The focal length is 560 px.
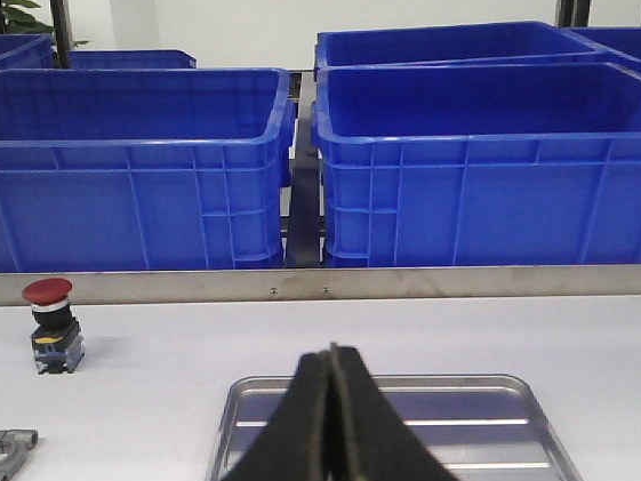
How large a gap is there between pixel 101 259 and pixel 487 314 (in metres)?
0.412

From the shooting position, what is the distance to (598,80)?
80.4 centimetres

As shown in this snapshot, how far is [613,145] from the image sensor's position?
55.0cm

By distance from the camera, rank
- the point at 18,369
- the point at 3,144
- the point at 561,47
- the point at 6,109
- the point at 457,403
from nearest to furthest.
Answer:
the point at 457,403
the point at 18,369
the point at 3,144
the point at 6,109
the point at 561,47

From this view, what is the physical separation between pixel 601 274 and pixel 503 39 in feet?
2.218

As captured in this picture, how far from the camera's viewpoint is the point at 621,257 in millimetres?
616

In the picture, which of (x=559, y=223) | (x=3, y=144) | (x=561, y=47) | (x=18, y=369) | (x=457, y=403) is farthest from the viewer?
(x=561, y=47)

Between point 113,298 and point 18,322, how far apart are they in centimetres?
9.2

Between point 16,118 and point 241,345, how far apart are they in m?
0.547

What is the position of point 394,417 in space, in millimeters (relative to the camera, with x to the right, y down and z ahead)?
(11, 26, 84)

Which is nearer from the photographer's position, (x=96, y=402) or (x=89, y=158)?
(x=96, y=402)

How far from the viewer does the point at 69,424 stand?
43.0cm

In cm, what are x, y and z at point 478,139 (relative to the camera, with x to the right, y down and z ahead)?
(15.3, -9.7, 54.7)

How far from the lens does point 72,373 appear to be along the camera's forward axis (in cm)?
49.3

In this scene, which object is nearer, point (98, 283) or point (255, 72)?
point (98, 283)

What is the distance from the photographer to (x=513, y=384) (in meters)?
0.460

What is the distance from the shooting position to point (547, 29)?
1.055 m

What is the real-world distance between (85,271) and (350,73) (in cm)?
45.5

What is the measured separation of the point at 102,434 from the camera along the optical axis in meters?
0.419

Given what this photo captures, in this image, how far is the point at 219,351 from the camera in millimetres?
523

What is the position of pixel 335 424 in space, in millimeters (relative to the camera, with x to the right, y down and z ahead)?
(2, 30, 91)

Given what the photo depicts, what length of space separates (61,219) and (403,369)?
378mm

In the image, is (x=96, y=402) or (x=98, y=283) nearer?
(x=96, y=402)
